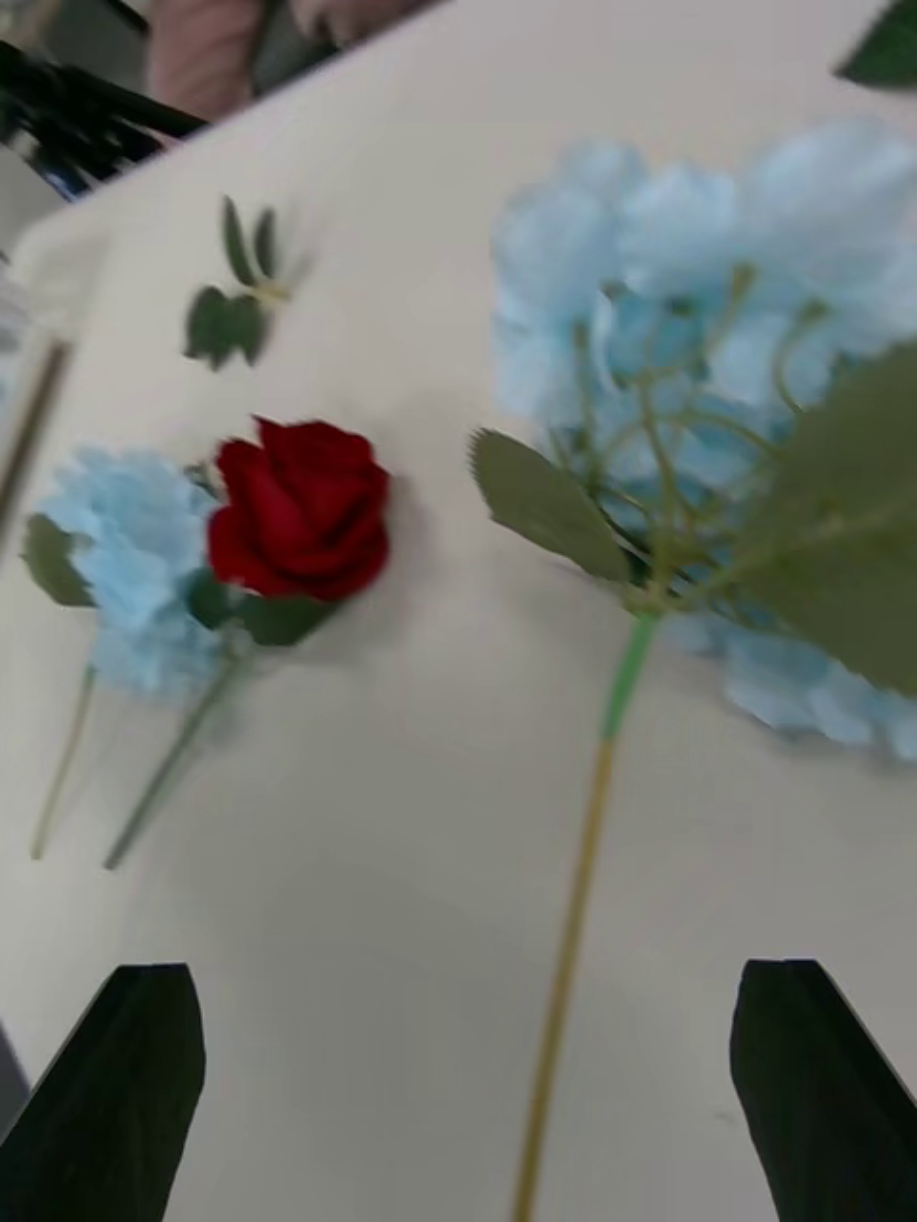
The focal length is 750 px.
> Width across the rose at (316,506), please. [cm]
About 7.7 cm.
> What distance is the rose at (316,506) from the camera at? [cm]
About 32.4 cm.
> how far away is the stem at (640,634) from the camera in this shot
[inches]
About 10.2 in.
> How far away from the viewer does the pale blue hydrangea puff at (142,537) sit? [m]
About 0.409 m.
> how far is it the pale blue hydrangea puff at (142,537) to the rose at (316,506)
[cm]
About 13.9 cm.
